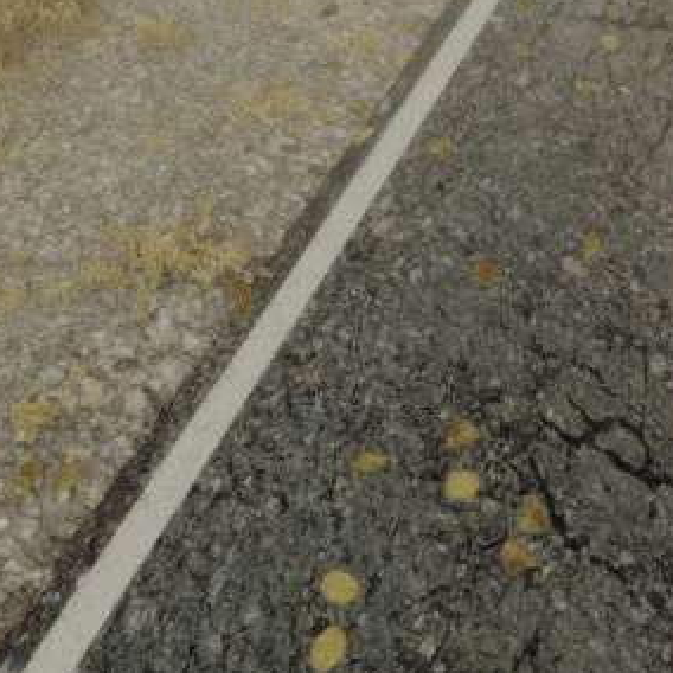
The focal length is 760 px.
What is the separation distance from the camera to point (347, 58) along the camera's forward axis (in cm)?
472

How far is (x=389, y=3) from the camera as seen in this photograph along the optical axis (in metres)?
4.94

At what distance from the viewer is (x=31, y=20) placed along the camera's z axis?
479cm

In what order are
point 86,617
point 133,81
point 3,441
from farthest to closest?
point 133,81 > point 3,441 > point 86,617

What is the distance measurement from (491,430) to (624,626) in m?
0.90

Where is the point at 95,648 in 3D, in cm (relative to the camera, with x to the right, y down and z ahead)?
(-85, 109, 326)

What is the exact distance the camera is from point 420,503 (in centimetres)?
338

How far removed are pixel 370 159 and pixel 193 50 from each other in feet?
4.92

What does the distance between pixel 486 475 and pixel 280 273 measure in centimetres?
141

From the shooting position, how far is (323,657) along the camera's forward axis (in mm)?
3158

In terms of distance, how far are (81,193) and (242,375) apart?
1.50m

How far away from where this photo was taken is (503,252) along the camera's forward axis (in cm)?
388

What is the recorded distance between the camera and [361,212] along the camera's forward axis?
13.3 ft

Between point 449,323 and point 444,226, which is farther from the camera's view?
point 444,226

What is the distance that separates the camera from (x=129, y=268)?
4.11 m

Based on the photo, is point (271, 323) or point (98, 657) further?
point (271, 323)

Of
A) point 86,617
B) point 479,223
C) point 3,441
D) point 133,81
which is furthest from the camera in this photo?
point 133,81

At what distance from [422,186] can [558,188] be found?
759 millimetres

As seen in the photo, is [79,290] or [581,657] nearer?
[581,657]

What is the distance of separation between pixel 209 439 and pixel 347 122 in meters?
2.02

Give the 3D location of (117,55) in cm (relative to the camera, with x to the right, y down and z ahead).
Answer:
(-137, -179, 474)

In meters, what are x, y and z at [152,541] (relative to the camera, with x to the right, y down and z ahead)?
(-0.70, 0.76, 3.41)

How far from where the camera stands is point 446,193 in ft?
13.4
